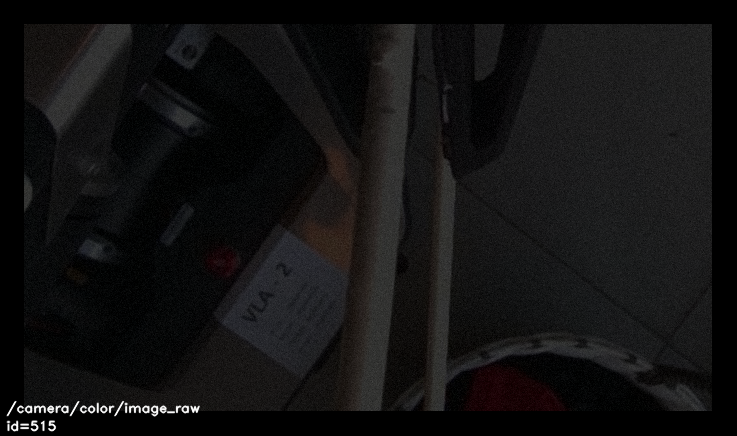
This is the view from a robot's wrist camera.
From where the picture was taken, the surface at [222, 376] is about 78.9 cm away.
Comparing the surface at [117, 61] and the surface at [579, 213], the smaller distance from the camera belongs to the surface at [117, 61].
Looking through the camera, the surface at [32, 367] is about 81.2 cm away.
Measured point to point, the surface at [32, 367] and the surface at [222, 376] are 16.7 cm apart.
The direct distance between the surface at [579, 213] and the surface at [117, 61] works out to 71.7 cm.
